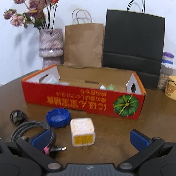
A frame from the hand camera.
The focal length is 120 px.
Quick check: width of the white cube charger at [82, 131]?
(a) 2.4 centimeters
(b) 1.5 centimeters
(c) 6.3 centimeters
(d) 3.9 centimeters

d

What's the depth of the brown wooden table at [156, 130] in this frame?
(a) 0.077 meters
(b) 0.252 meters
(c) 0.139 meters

b

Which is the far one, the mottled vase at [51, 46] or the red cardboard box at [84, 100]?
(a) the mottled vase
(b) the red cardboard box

a

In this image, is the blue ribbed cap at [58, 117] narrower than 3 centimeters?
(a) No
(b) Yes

a

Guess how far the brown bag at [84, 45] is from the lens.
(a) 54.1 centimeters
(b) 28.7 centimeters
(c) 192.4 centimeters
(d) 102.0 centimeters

a

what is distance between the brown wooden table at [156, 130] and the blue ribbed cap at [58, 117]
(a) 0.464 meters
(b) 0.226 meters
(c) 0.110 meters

b

